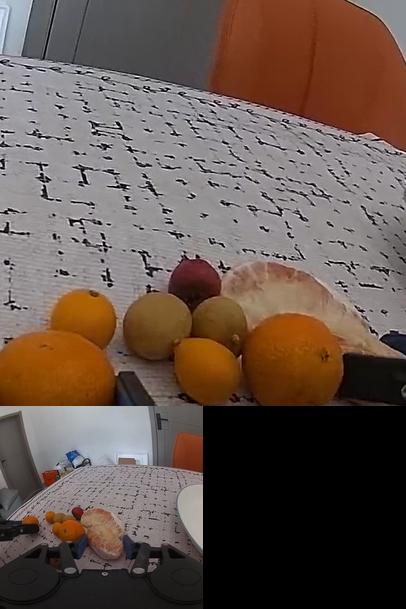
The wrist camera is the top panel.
For this image, determine the depth of the point at (151,350). 7.8 inches, roughly.
Of the point at (124,58) and the point at (42,287), which is a longer way from the camera? The point at (124,58) is farther.
For my depth test, please say which of the point at (259,35) and the point at (108,19) is the farther object. The point at (108,19) lies farther out.
In this picture, how far from the camera is the point at (282,16)? Approximately 32.9 inches.
Estimate how far from the lens the point at (22,362) is. 5.1 inches from the camera.
Report the point-to-point distance between the point at (42,287) and the point at (151,350). 2.1 inches or so.
